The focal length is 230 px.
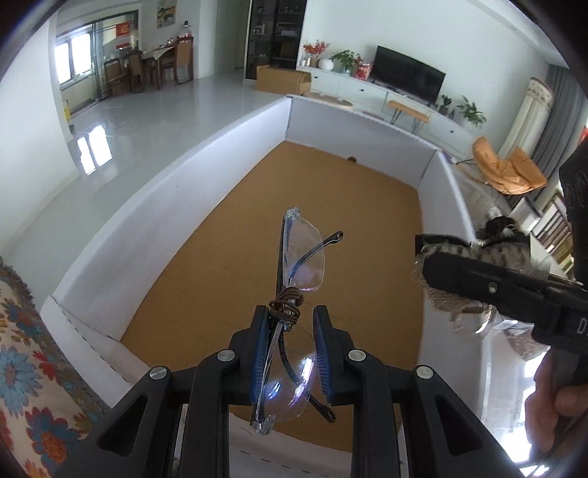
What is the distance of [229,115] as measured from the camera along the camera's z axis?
181.3 centimetres

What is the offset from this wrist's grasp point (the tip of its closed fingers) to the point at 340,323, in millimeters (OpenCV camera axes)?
(52, 33, 83)

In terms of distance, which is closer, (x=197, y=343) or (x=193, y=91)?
(x=197, y=343)

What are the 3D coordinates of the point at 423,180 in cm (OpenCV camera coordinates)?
(25.5, -14.0, 35.7)

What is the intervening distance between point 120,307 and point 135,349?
4.2cm

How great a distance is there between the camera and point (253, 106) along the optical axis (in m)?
1.959

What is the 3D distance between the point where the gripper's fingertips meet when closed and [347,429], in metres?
0.131

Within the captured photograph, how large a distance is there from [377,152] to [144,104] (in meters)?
3.376

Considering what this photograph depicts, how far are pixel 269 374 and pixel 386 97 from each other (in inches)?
115.56

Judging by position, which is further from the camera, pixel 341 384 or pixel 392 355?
pixel 392 355

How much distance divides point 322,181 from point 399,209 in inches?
5.36

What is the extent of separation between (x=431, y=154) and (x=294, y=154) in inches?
10.22

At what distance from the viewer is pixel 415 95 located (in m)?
1.918

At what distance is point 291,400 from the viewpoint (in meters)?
0.103

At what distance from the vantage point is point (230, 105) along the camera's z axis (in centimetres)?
199.6

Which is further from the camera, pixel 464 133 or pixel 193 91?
pixel 193 91

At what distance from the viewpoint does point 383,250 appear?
0.912ft

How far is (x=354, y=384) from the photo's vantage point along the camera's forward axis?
2.61 inches

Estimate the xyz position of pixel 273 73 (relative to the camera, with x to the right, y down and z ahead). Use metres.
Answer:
(-0.175, -2.171, 2.075)

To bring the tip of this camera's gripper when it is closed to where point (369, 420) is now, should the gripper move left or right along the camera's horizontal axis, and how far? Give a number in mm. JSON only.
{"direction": "right", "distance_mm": 22}

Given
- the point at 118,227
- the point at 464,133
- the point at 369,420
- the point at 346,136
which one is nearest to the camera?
the point at 369,420

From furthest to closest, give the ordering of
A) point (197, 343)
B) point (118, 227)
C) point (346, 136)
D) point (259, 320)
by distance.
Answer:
point (346, 136)
point (197, 343)
point (118, 227)
point (259, 320)

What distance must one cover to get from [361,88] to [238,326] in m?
2.931

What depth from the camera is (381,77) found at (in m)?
1.964

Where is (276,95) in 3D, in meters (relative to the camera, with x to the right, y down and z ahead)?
(-0.141, -1.935, 2.257)

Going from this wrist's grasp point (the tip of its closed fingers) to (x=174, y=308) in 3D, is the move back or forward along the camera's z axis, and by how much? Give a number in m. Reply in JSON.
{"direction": "forward", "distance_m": 0.069}

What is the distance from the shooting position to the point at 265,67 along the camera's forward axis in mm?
2072
